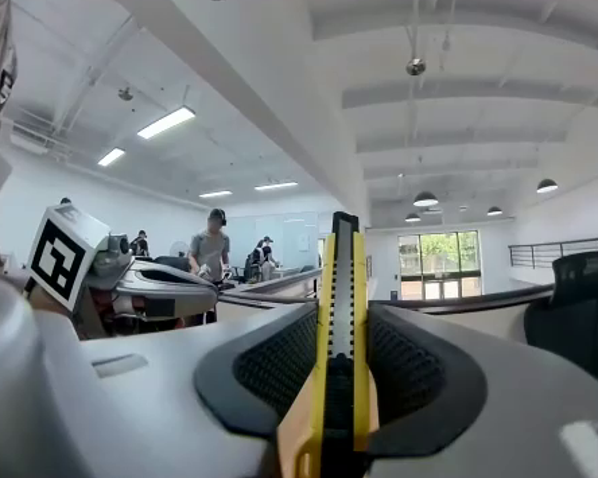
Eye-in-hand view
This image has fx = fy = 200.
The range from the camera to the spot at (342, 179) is 10.7 feet.
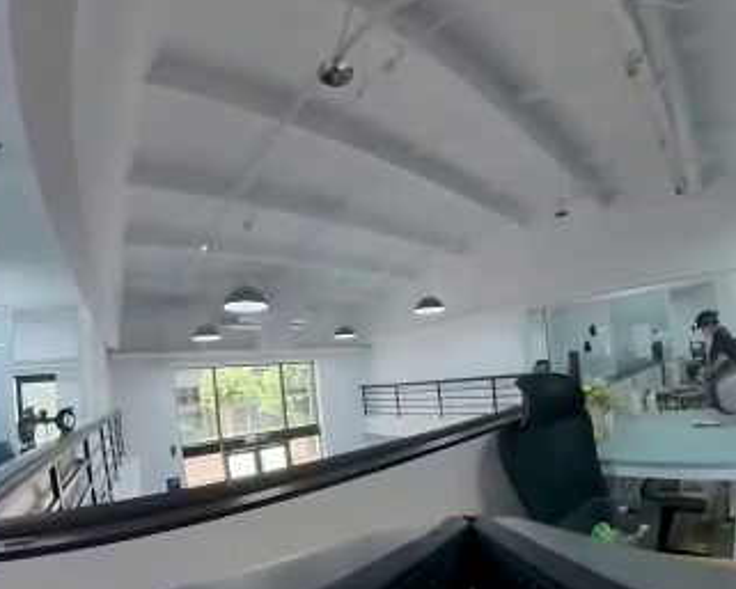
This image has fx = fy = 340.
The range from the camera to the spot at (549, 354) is 17.4 feet.
